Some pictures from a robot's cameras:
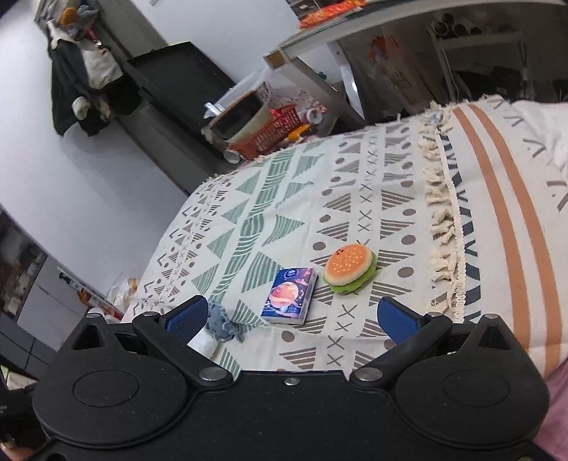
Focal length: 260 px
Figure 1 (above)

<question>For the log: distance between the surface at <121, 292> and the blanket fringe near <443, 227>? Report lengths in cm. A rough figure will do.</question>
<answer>145 centimeters</answer>
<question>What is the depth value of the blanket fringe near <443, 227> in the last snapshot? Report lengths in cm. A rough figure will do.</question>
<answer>26 centimeters</answer>
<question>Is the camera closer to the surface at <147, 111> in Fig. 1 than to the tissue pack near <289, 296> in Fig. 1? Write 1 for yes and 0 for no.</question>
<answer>0</answer>
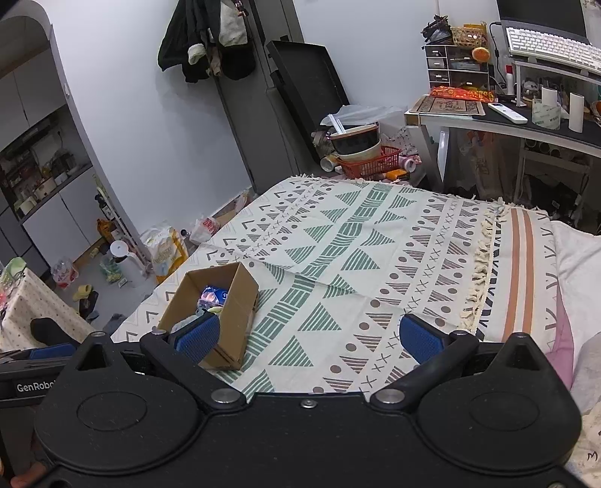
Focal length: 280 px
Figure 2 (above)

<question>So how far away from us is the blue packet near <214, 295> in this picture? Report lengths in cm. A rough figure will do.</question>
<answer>56 centimeters</answer>
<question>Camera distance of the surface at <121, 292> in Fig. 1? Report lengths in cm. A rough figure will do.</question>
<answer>118 centimeters</answer>
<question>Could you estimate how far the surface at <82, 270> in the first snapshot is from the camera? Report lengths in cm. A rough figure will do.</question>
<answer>113 centimeters</answer>
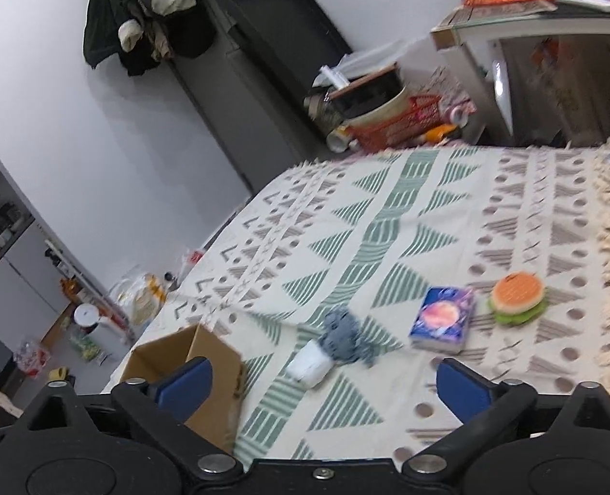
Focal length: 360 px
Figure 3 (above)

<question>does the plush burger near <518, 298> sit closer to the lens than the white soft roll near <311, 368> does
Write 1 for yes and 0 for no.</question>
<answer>1</answer>
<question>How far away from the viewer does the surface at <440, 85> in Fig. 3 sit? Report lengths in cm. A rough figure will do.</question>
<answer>91 centimeters</answer>
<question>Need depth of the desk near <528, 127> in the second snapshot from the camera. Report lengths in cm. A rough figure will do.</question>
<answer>44 centimeters</answer>
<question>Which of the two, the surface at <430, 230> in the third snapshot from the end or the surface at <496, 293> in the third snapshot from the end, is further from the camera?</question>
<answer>the surface at <430, 230> in the third snapshot from the end</answer>
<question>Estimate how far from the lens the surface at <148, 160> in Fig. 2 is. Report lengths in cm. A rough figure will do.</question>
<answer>135 centimeters</answer>
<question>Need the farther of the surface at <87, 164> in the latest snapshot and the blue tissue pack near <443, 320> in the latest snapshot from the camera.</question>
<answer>the surface at <87, 164> in the latest snapshot</answer>
